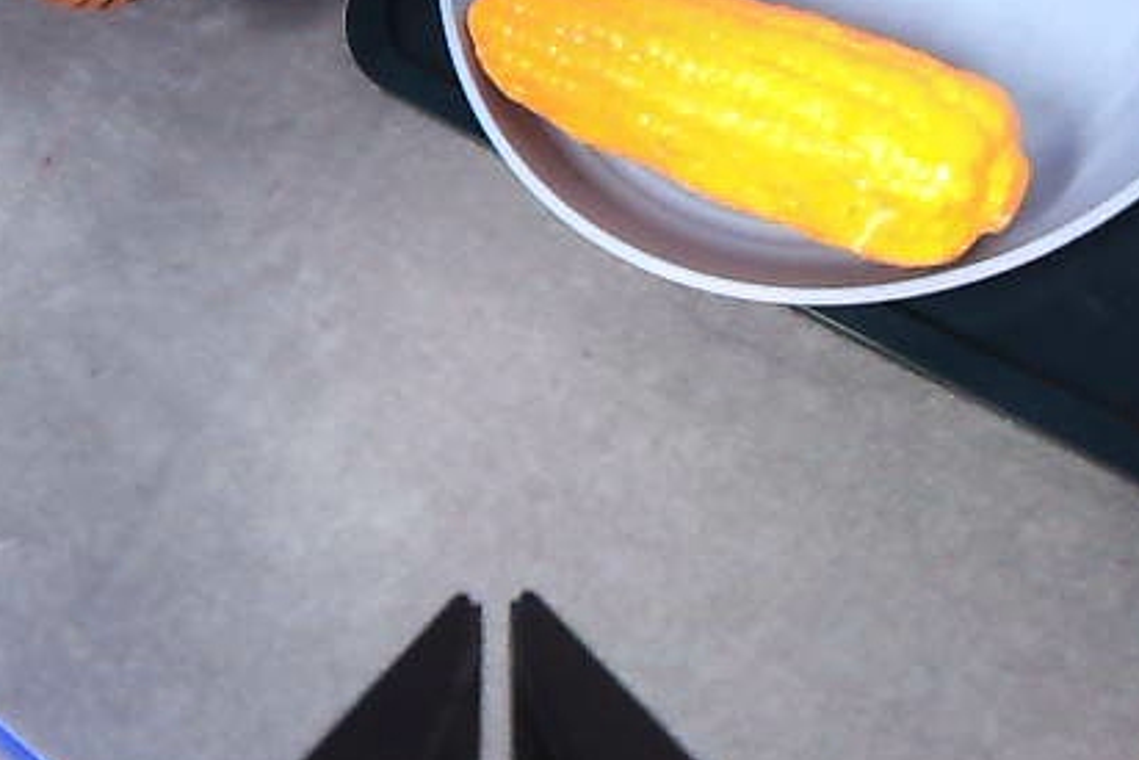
**How wide must the gripper open to fit around the corn at (x=814, y=125) (cm)? Format: JSON**
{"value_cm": 4.4}

